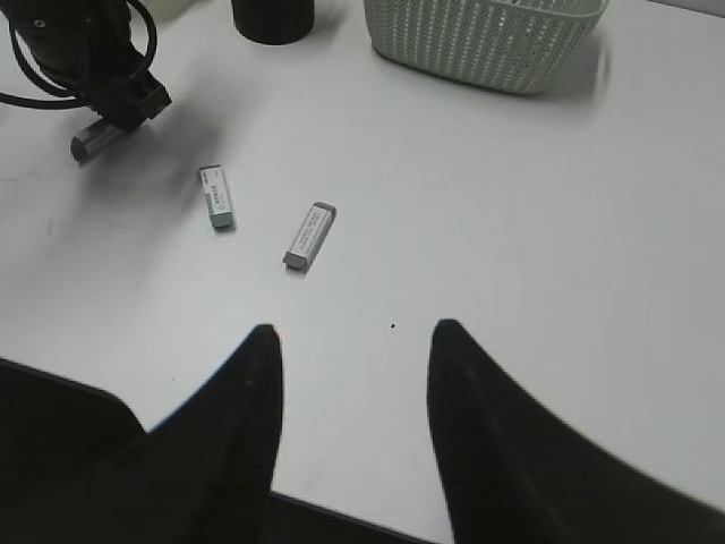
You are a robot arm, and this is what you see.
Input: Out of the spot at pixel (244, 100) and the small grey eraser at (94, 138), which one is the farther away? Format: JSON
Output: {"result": "spot at pixel (244, 100)"}
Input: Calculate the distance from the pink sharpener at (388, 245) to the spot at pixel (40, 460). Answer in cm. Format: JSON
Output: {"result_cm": null}
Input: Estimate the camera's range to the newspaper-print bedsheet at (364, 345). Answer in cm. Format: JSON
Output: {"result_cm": null}
